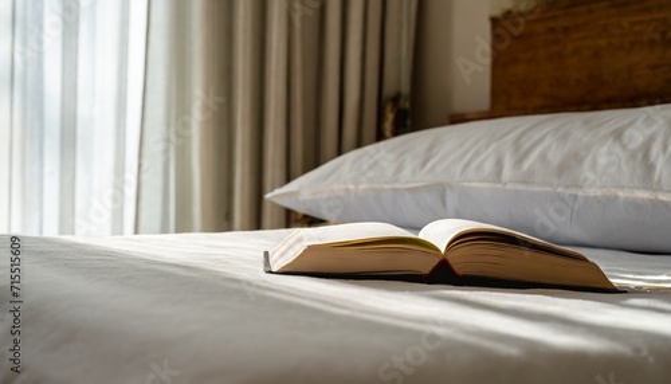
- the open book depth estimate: 97.7 cm
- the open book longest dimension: 27.5 cm
